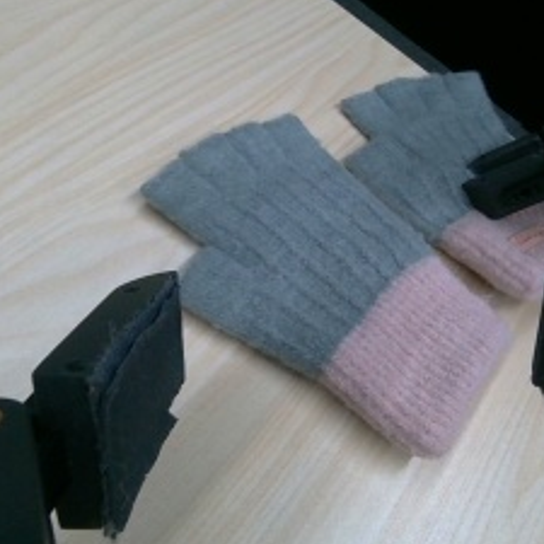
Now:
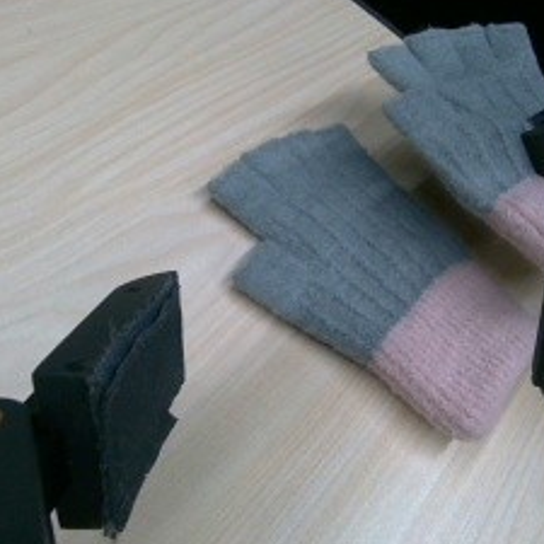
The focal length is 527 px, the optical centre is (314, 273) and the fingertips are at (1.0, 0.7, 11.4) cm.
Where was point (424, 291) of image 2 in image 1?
[380, 295]
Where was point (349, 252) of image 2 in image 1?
[298, 256]
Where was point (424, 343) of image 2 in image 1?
[380, 353]
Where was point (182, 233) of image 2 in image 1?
[114, 242]
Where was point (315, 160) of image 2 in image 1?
[262, 156]
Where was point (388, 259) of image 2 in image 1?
[340, 262]
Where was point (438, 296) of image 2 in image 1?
[396, 299]
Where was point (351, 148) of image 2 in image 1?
[303, 140]
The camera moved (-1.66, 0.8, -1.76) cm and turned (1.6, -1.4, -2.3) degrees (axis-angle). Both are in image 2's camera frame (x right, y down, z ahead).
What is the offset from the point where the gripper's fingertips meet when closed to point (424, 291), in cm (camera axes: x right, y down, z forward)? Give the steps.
Same point in image 1: (380, 295)
Lens distortion: small
Corrected for the turn = (380, 295) rotated by (-1.6, 1.4, 2.3) degrees = (392, 313)
Disparity in x = 392 - 424 = -32 px
Pixels from centre = 392 - 314 = 78 px
Depth = (focal length · move right - pixels from centre · move ahead) / disparity = (527 · (-1.66) - 78 · (-1.76)) / (-32) = (-874.82 - (-137.28)) / (-32) = -737.54 / (-32) = 23.0 cm
Right of the camera = (x - centre x) · depth / focal length = (424 - 314) · 23.0 / 527 = 4.8 cm
Down from the camera = (y - centre y) · depth / focal length = (291 - 273) · 23.0 / 527 = 0.8 cm
Offset = (right, down, depth) - fingertips = (4.8, 0.8, 23.0) - (1.0, 0.7, 11.4) = (3.8, 0.1, 11.6) cm
Would closing now pinch that exact spot? no
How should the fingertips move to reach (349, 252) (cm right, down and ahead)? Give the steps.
Same point in image 1: (298, 256)
Lens distortion: small
Corrected for the turn = (298, 256) rotated by (-1.6, 1.4, 2.3) degrees = (311, 270)
Disparity in x = 311 - 349 = -38 px
Pixels from centre = 311 - 314 = -3 px
Depth = (focal length · move right - pixels from centre · move ahead) / disparity = (527 · (-1.66) - (-3) · (-1.76)) / (-38) = (-874.82 - 5.28) / (-38) = -880.1 / (-38) = 23.2 cm
Right of the camera = (x - centre x) · depth / focal length = (349 - 314) · 23.2 / 527 = 1.5 cm
Down from the camera = (y - centre y) · depth / focal length = (252 - 273) · 23.2 / 527 = -0.9 cm
Offset = (right, down, depth) - fingertips = (1.5, -0.9, 23.2) - (1.0, 0.7, 11.4) = (0.5, -1.6, 11.8) cm
Would closing now pinch that exact spot? no
